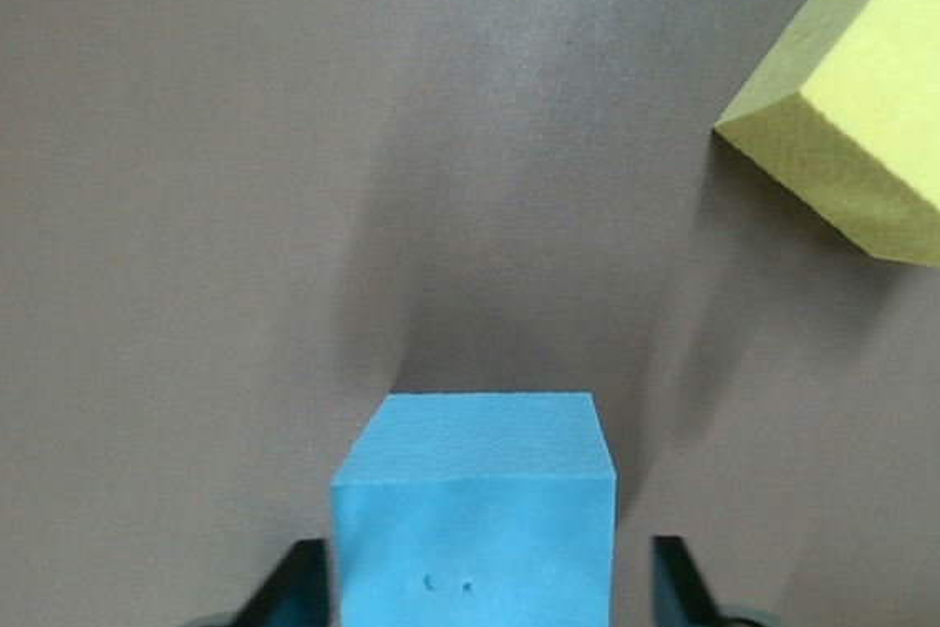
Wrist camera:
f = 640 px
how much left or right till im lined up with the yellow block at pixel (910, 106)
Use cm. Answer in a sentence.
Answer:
To be in line with the yellow block at pixel (910, 106), the fingertips should slide 8.1 cm to the right.
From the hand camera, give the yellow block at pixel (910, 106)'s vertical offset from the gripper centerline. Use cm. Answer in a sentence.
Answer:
The end-effector-frame vertical offset from the gripper line to the yellow block at pixel (910, 106) comes out to 10.4 cm up.
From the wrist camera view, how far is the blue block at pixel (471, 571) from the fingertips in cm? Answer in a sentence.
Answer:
Right now, the blue block at pixel (471, 571) is 3.1 cm from the gripper tips.
